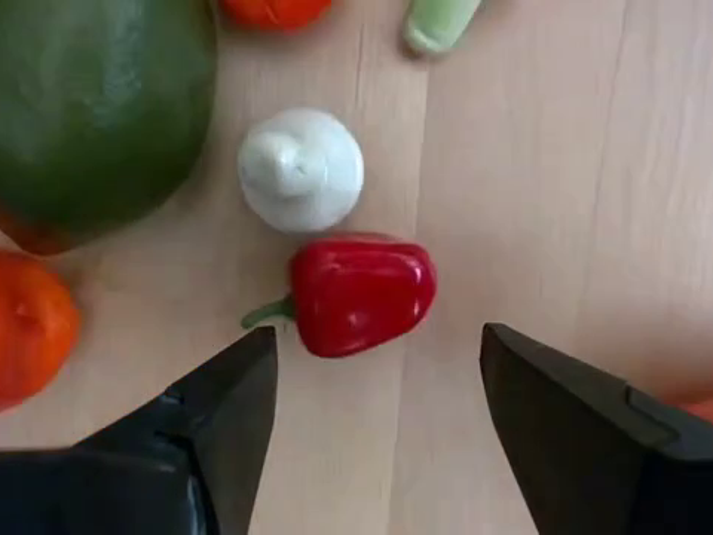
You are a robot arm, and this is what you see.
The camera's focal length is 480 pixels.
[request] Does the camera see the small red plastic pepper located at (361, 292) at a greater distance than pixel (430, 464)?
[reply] Nope
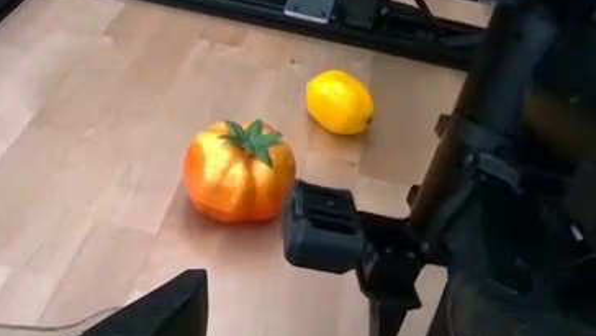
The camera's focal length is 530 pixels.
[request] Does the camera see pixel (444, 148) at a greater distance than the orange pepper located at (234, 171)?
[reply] Nope
